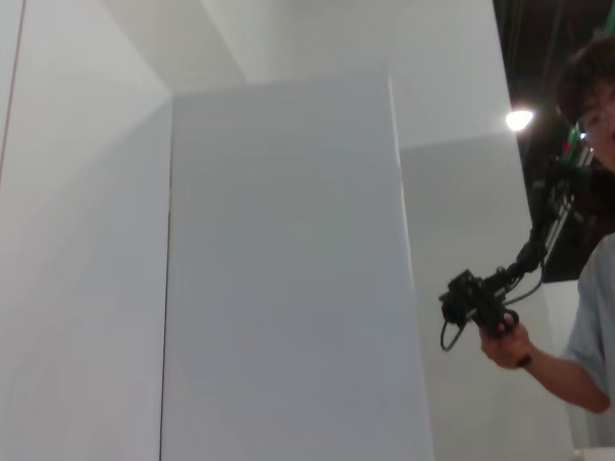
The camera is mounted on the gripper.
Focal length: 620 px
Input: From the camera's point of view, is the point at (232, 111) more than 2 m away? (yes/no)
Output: No
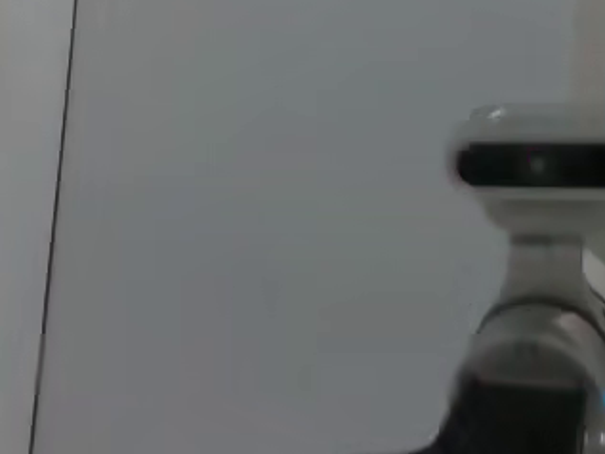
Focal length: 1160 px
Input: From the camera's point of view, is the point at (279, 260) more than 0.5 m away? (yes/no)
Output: Yes
